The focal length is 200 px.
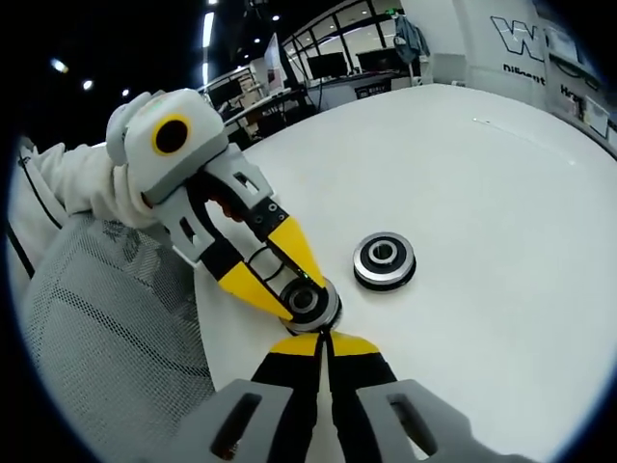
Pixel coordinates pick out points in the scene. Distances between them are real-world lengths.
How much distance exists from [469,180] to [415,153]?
0.093 metres

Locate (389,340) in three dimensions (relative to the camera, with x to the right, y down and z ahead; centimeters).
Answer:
(4.3, 6.2, 10.7)

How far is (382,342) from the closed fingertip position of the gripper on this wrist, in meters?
0.039

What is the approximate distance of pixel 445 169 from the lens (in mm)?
201

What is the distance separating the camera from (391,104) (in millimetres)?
475

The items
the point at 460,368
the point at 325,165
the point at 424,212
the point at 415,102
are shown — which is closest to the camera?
the point at 460,368

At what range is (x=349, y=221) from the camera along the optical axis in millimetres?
190

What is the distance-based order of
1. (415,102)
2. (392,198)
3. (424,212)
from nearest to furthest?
(424,212)
(392,198)
(415,102)

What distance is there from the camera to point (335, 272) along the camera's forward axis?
15.5 cm

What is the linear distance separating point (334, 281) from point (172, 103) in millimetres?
168

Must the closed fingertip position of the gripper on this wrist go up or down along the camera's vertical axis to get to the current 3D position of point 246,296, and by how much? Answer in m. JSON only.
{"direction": "up", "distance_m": 0.027}

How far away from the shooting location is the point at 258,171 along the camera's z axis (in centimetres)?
14.1

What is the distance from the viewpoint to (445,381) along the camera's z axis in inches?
2.98

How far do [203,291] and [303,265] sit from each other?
13.5cm

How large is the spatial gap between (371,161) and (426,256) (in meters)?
0.168

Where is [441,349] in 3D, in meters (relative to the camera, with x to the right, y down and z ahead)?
(0.071, 0.065, 0.090)

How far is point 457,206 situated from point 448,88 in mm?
894

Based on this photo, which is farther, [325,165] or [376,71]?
[376,71]

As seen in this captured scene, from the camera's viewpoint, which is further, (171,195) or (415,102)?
(415,102)

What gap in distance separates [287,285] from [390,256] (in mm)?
74

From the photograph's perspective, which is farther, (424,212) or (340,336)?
(424,212)

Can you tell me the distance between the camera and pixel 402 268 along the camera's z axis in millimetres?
120

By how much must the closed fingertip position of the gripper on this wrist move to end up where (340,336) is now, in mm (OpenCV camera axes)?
(8, -9, -25)

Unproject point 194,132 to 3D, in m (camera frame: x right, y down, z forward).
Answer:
(-0.083, -0.070, 0.104)

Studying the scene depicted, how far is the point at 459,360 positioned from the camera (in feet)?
0.265

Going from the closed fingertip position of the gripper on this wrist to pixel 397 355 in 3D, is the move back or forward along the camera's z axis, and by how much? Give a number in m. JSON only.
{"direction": "back", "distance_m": 0.027}

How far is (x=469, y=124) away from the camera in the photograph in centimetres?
27.8
